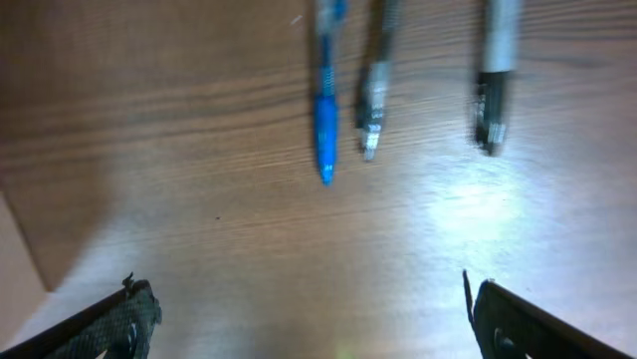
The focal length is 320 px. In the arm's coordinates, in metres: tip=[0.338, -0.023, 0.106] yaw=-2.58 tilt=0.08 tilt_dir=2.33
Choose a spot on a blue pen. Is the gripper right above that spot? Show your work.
Blue pen: pixel (323, 135)
Spot straight below the gripper: (313, 142)
Gap right in the picture ≈ 0.006 m
Gap up in the picture ≈ 0.006 m
Picture right, in the arm's axes = (cos(yaw), sin(yaw)) = (cos(-2.58), sin(-2.58)) = (-0.846, -0.533)
Picture up, in the arm's axes = (-sin(yaw), cos(yaw)) = (0.533, -0.846)
Move = gap right × picture right + gap up × picture up = 0.006 × (-0.846, -0.533) + 0.006 × (0.533, -0.846) = (-0.002, -0.008) m
New position = tip + move = (0.338, -0.023) + (-0.002, -0.008) = (0.336, -0.031) m
Length of the move = √((-0.002)² + (-0.008)²) = 0.008 m
Lined up (within 0.02 m)? 0.008 < 0.02, so yes
